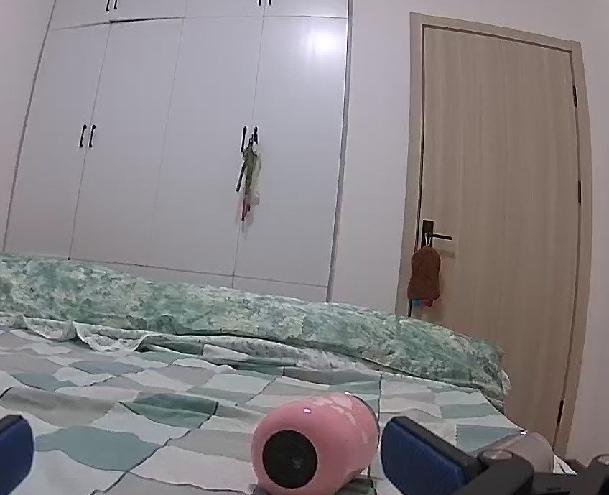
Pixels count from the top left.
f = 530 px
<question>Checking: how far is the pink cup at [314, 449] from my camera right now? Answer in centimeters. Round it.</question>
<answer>38 centimeters</answer>
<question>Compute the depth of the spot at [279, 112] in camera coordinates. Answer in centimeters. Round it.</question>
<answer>254 centimeters</answer>
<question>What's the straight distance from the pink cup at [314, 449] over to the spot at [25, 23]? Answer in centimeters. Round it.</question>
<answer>303 centimeters</answer>
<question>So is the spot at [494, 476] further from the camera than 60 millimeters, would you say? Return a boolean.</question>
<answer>true</answer>
